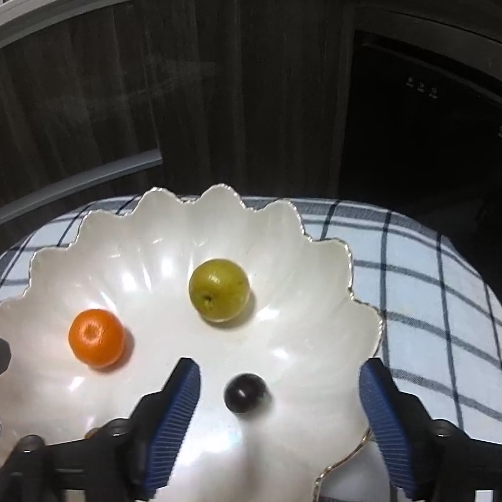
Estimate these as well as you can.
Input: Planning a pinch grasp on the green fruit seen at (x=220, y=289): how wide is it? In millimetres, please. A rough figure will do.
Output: 46 mm
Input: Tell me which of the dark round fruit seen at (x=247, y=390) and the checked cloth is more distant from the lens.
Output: The checked cloth
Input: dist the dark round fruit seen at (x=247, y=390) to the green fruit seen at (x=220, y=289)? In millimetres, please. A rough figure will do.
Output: 76 mm
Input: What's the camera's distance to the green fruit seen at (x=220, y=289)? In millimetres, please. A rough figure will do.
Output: 231 mm
